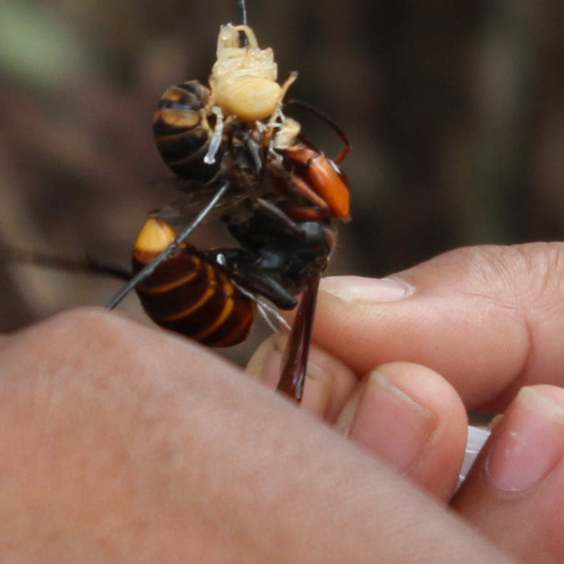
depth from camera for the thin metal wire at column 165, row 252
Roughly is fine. 208 mm
